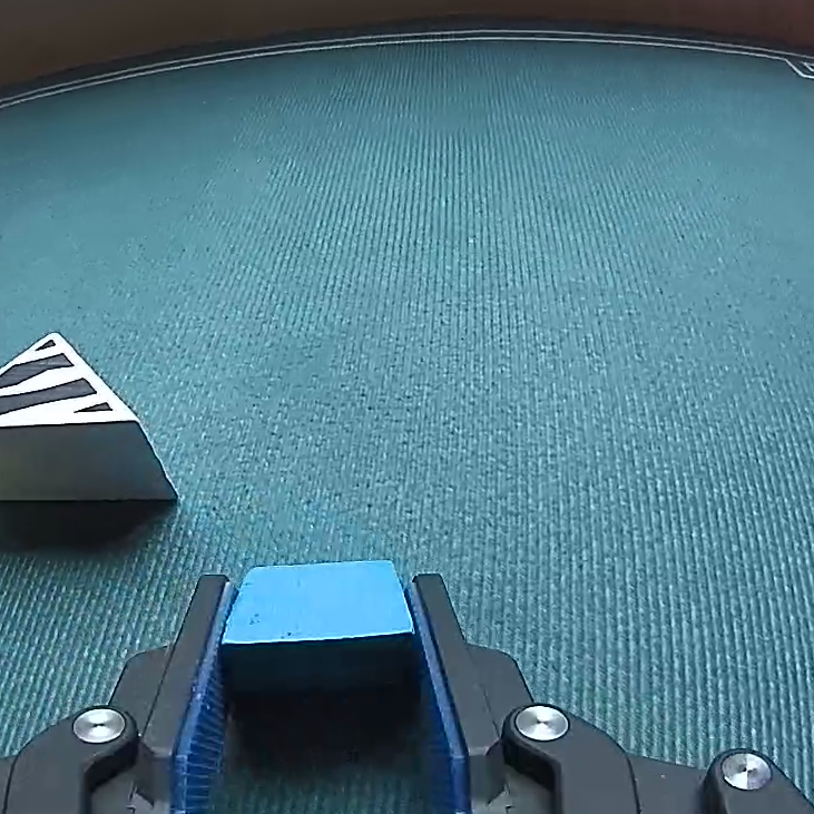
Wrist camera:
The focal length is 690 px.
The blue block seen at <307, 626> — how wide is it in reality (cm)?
3.0
